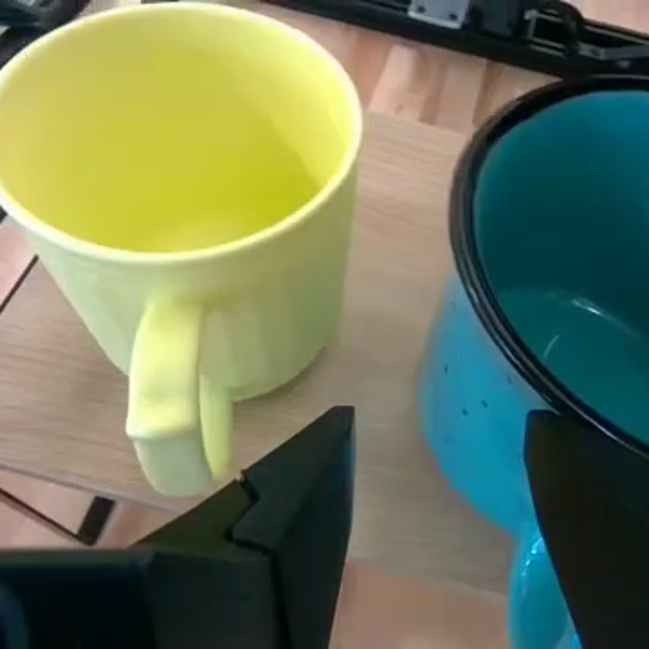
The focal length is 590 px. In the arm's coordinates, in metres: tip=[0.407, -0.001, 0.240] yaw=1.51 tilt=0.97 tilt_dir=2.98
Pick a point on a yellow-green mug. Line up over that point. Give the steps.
Yellow-green mug: pixel (166, 127)
Where the gripper would land: (381, 557)
Error right in the picture ≈ -0.076 m
Error up in the picture ≈ 0.105 m
Picture right, in the arm's axes = (cos(yaw), sin(yaw)) = (cos(1.51), sin(1.51)) = (0.061, 0.998)
Picture up, in the arm's axes = (-sin(yaw), cos(yaw)) = (-0.998, 0.061)
Move = error right · picture right + error up · picture up = -0.076 · (0.061, 0.998) + 0.105 · (-0.998, 0.061) = (-0.109, -0.069) m
Goal = tip + move = (0.407, -0.001) + (-0.109, -0.069) = (0.298, -0.070) m
Length of the move = √((-0.109)² + (-0.069)²) = 0.129 m
Lined up before the move (within 0.02 m)? 0.129 ≥ 0.02, so no
